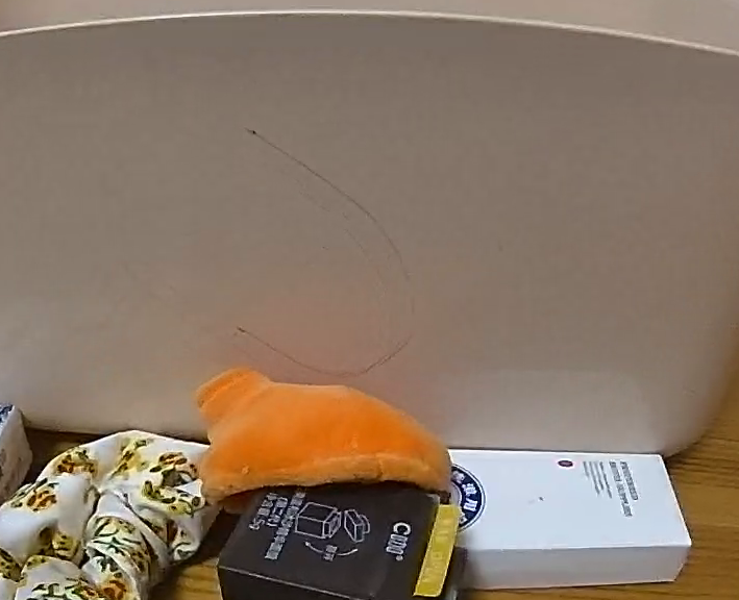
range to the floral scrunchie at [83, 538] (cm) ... 15
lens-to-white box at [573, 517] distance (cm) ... 16
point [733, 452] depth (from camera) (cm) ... 20
